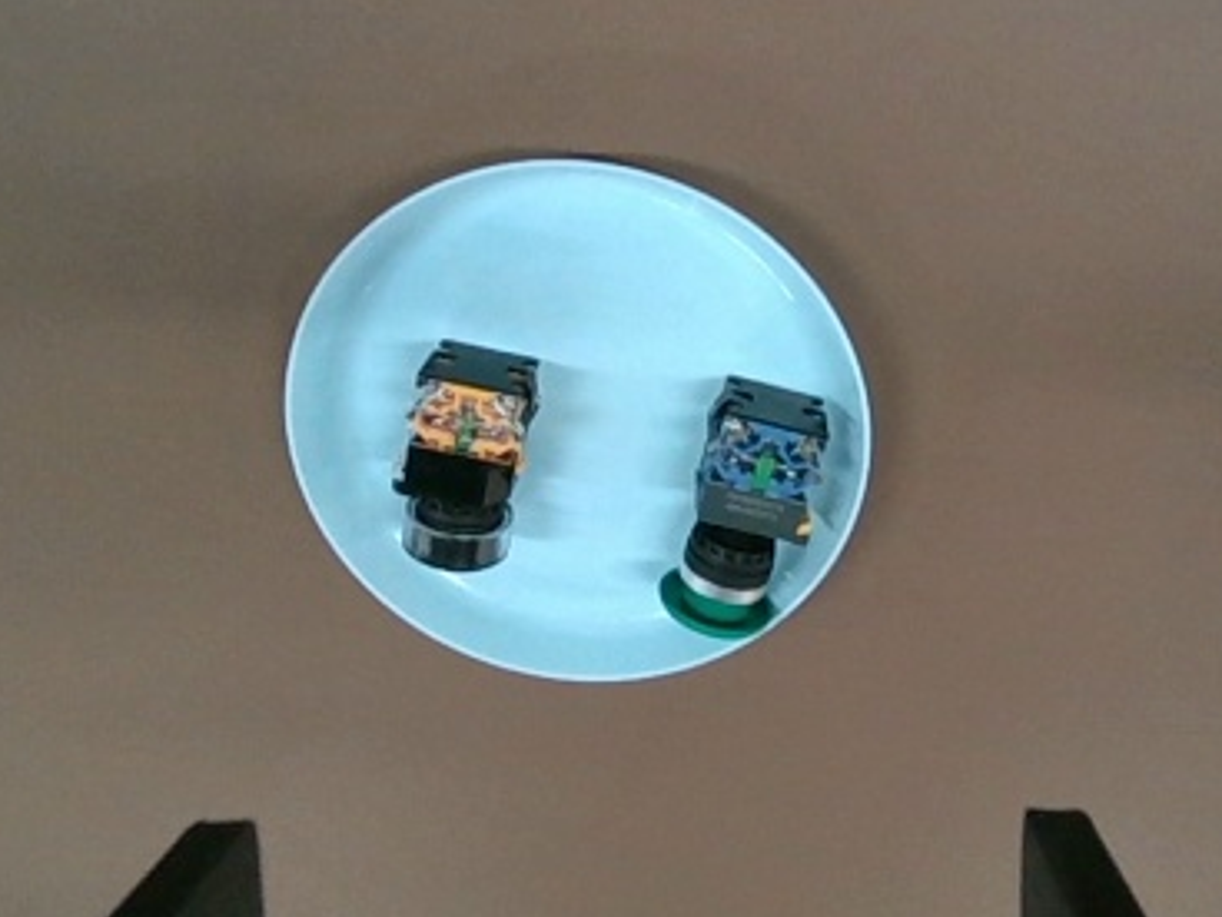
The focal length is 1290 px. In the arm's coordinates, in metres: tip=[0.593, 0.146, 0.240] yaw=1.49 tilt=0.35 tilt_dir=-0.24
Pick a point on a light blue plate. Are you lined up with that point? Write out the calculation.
Light blue plate: at (599, 270)
Spot straight below the gripper: (739, 223)
Offset right in the image ≈ -0.045 m
Offset up in the image ≈ -0.020 m
Image right, in the arm's axes = (cos(yaw), sin(yaw)) = (cos(1.49), sin(1.49)) = (0.081, 0.997)
Image up, in the arm's axes = (-sin(yaw), cos(yaw)) = (-0.997, 0.081)
Move = offset right · image right + offset up · image up = -0.045 · (0.081, 0.997) + (-0.020) · (-0.997, 0.081) = (0.016, -0.046) m
Target = tip + move = (0.593, 0.146) + (0.016, -0.046) = (0.609, 0.100) m
Distance to move = √(0.016² + (-0.046)²) = 0.049 m
Lined up (within 0.02 m)? 0.049 ≥ 0.02, so no
